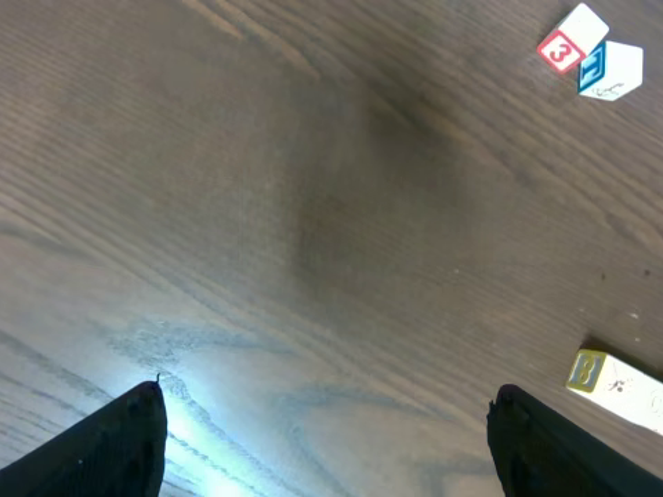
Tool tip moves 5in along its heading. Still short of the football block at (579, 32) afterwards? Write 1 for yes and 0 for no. 1
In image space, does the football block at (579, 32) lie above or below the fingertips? above
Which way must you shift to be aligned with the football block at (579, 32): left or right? right
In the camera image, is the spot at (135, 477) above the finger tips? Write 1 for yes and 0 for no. 0
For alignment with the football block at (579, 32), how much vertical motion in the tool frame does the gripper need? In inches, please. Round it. up 3
